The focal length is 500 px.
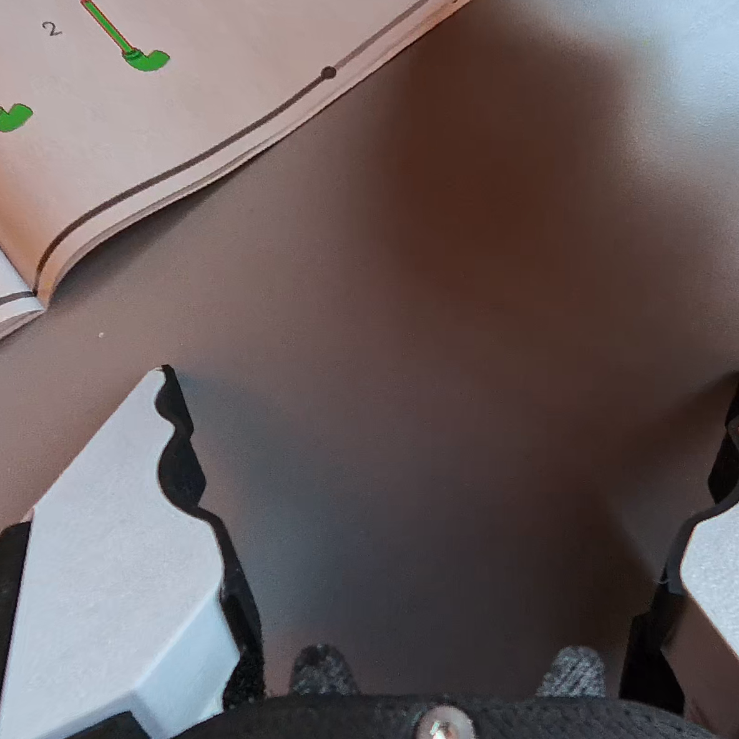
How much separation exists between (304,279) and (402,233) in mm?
32

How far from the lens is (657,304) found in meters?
0.132

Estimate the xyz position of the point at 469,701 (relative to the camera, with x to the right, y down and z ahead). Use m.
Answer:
(0.011, 0.035, 0.051)

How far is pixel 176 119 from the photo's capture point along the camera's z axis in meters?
0.172

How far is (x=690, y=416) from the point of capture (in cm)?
12.3

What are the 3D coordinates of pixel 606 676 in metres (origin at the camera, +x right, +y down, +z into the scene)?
(0.059, 0.077, 0.114)

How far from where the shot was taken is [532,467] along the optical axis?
12.9 cm

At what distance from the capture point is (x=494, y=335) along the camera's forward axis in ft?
0.457

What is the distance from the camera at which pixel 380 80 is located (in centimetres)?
16.4

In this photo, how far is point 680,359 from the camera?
0.127m

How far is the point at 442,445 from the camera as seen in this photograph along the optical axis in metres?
0.136

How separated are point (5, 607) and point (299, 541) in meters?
0.070

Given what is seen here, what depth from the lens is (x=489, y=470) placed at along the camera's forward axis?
13.1cm

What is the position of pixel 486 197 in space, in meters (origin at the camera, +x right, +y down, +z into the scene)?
(0.036, -0.052, 0.149)
